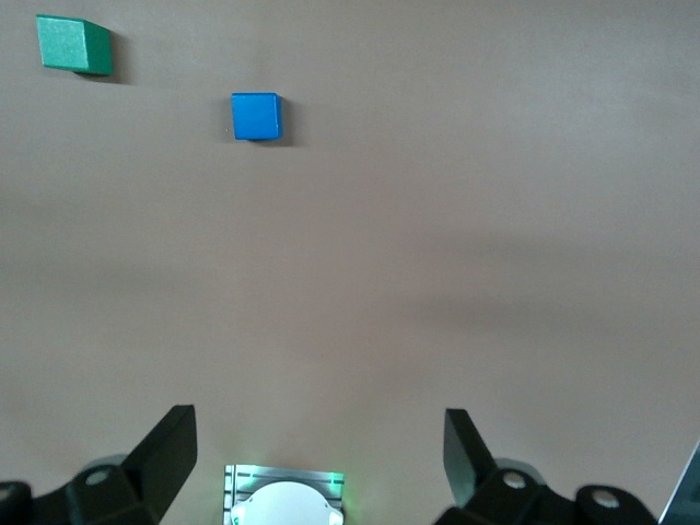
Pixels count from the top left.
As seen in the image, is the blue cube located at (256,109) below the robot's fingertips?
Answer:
No
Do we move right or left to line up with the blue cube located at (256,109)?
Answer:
Left
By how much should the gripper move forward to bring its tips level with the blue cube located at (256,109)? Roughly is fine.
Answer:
0.33 meters
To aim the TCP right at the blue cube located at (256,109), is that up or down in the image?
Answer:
Up
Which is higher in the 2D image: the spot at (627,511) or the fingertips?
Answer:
The fingertips
